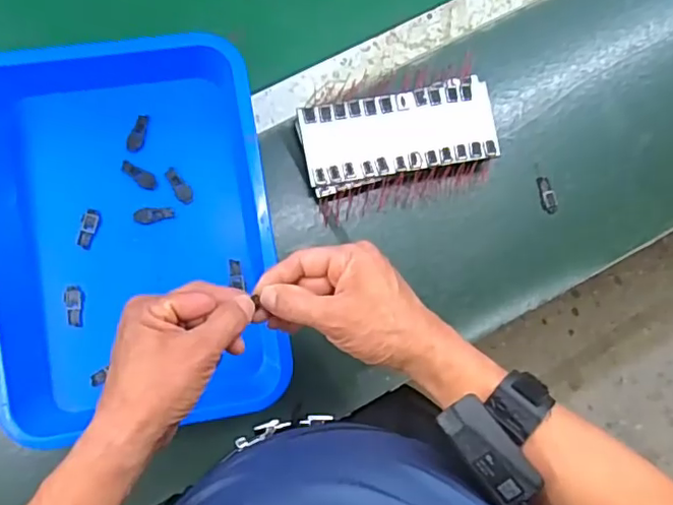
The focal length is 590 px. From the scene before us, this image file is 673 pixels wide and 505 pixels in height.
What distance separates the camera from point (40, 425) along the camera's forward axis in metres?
0.553

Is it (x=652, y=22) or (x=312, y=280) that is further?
(x=652, y=22)

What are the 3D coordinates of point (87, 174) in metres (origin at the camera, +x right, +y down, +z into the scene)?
(-0.246, -0.077, 0.597)

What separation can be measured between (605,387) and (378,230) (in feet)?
3.419

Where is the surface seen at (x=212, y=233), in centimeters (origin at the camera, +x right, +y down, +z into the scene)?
(-12.6, -1.9, 61.0)

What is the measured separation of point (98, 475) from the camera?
0.344 metres

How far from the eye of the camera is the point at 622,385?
140.8 centimetres

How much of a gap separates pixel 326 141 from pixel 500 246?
0.707 feet

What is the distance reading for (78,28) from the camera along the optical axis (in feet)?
2.312

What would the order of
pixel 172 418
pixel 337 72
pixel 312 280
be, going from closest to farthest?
pixel 172 418, pixel 312 280, pixel 337 72

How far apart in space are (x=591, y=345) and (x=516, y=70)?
958 millimetres

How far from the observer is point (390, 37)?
2.146 feet

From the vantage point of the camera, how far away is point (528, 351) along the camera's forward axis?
1385mm

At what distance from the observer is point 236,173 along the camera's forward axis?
0.614 m

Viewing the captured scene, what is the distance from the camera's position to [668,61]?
677mm

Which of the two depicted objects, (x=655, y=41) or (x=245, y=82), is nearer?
(x=245, y=82)

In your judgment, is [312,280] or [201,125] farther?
[201,125]

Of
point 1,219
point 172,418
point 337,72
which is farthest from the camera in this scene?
point 337,72

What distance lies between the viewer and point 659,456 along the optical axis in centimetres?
139.8

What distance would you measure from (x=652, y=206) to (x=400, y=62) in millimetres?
325

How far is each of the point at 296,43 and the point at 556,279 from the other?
0.378m

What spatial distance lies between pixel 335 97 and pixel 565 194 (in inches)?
10.69

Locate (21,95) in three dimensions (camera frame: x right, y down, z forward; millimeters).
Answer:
(-299, -149, 580)
